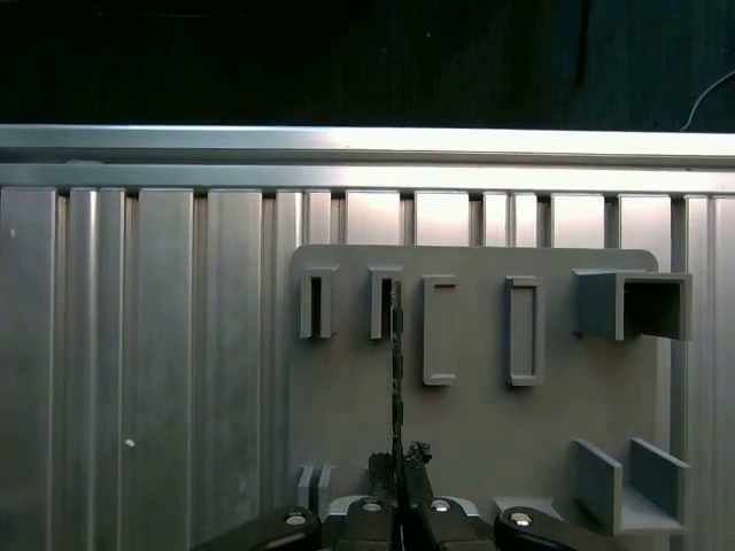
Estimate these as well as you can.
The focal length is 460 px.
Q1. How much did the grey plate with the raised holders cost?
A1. Can't tell from the photo.

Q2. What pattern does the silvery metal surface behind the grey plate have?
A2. Straight parallel grooves

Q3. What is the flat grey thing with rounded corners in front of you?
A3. It's a grey plate with several slots and brackets sticking out of it.

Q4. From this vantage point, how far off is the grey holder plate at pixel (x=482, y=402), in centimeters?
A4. ~25.4 centimeters

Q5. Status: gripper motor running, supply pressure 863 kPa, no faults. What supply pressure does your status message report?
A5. 863 kPa

